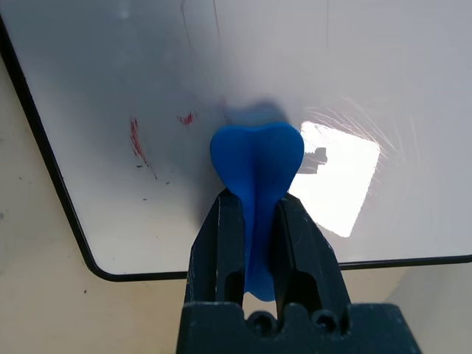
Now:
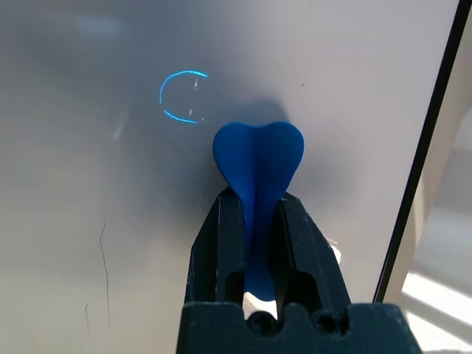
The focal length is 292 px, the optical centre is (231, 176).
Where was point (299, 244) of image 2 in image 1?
on the gripper
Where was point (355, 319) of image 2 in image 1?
on the gripper
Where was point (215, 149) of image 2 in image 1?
moved
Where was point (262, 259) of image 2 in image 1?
moved
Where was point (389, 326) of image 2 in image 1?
on the gripper
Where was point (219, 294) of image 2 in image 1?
on the gripper
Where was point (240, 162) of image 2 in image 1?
moved
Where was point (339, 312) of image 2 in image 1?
on the gripper
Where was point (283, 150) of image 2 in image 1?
moved
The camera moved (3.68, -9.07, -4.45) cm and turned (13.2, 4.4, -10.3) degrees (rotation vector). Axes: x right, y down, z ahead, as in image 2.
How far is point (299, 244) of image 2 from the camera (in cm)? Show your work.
In image 1: it moves with the camera, so can't triangulate
Depth ≈ 8.8 cm
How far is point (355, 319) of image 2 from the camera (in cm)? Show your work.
In image 1: it moves with the camera, so can't triangulate
Depth ≈ 6.2 cm
